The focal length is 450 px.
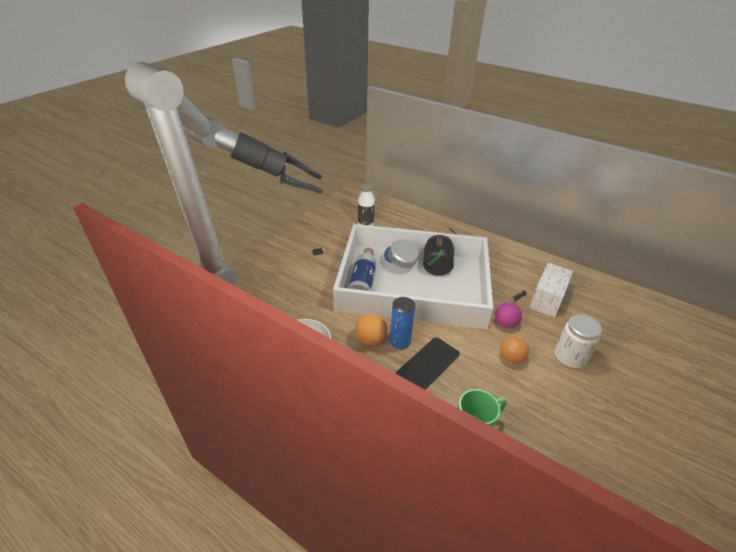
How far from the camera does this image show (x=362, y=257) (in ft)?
4.156

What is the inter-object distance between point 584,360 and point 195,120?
3.227 feet

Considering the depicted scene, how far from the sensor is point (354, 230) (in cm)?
134.5

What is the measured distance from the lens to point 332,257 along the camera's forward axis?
1367 mm

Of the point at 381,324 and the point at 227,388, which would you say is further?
the point at 381,324

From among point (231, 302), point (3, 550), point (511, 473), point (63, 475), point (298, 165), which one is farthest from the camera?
point (63, 475)

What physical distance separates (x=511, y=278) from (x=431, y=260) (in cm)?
25.1

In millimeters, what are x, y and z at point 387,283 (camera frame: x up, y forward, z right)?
(-22, 1275, 56)

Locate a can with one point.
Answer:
[403,253]

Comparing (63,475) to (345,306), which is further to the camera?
(63,475)

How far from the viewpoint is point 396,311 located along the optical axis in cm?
101.6

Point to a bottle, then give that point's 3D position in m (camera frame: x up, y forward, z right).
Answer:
(366, 206), at (0.220, 1.425, -0.004)

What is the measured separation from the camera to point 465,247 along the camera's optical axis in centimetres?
135.2

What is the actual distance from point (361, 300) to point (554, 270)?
1.748 ft

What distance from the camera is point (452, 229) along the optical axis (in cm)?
149.0

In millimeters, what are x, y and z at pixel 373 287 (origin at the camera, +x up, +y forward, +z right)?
(-32, 1262, 14)

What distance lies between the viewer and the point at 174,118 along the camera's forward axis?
736 mm

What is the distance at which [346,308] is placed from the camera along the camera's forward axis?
3.878 feet

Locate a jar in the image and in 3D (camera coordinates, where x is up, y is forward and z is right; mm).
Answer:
[578, 340], at (-145, 1007, 469)

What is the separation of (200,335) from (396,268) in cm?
62.3
